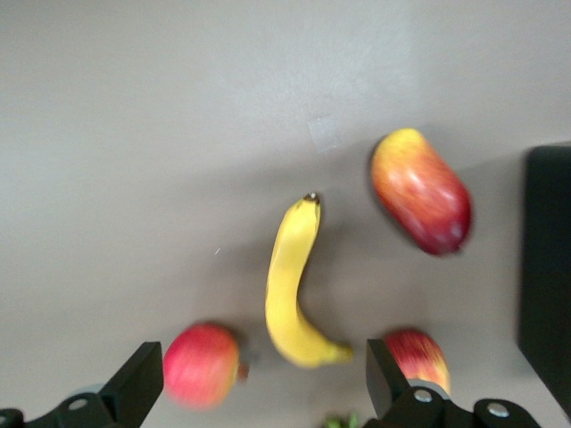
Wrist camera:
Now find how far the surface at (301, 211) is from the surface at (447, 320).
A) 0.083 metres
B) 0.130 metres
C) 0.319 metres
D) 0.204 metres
D
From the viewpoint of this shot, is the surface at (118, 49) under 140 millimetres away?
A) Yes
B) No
B
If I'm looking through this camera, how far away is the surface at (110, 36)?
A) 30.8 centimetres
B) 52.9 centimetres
A
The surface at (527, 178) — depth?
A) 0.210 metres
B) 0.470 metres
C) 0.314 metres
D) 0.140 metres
C
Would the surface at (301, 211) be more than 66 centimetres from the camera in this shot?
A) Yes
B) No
B
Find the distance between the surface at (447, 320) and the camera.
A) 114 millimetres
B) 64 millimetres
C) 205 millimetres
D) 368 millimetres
D
